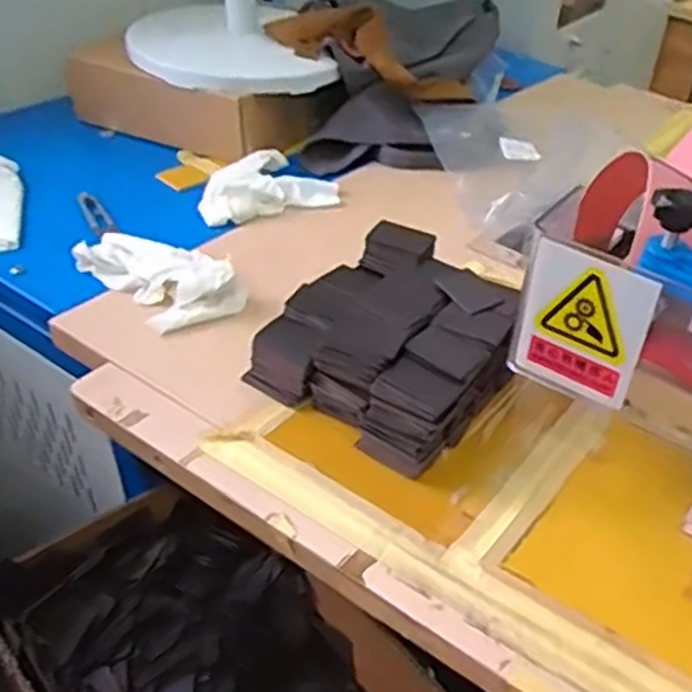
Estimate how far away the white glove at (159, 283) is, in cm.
74.4
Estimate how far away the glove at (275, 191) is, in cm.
90.5
